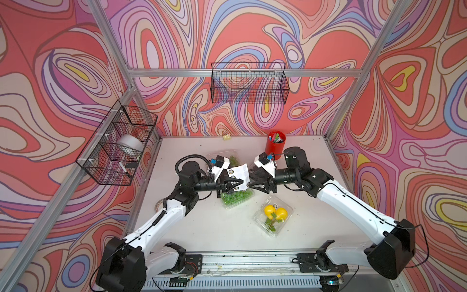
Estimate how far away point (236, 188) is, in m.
0.698
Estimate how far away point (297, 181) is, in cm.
58.2
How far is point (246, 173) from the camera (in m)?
0.663
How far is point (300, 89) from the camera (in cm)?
100.8
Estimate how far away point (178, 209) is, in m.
0.542
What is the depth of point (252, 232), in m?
0.837
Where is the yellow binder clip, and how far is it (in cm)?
(226, 137), 120.3 cm
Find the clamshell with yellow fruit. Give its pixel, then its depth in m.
(273, 215), 0.826 m
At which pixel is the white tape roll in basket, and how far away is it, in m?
(131, 142), 0.752 m
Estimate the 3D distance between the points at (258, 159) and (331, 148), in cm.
84.6
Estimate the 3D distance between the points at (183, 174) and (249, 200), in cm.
47.3
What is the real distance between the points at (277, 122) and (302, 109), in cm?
17.2
